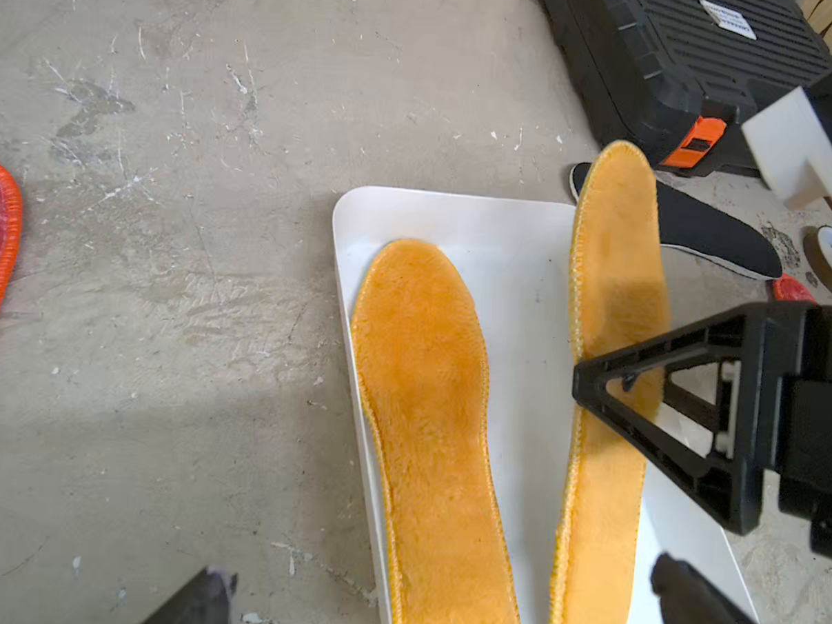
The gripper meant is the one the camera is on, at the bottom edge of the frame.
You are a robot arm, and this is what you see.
The gap between the jaw tips and the fuzzy orange-yellow insole @ [418, 344] is about 167 millimeters.
